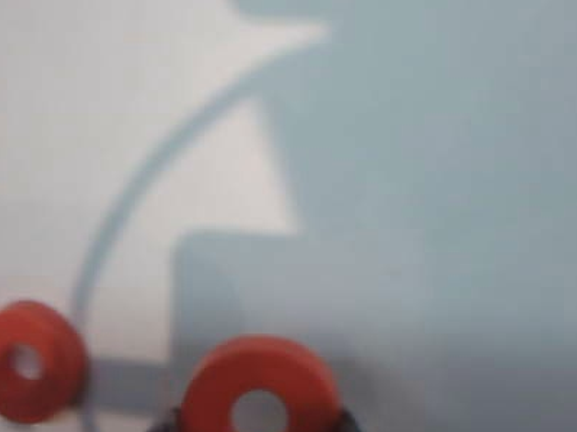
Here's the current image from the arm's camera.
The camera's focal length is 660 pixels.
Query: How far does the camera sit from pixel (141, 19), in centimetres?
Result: 12.3 cm
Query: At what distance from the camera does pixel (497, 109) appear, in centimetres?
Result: 11.2 cm
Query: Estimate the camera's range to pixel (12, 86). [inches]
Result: 5.2 in
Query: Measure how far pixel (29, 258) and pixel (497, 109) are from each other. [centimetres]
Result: 9.8 cm
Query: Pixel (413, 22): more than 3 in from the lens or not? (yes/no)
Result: yes
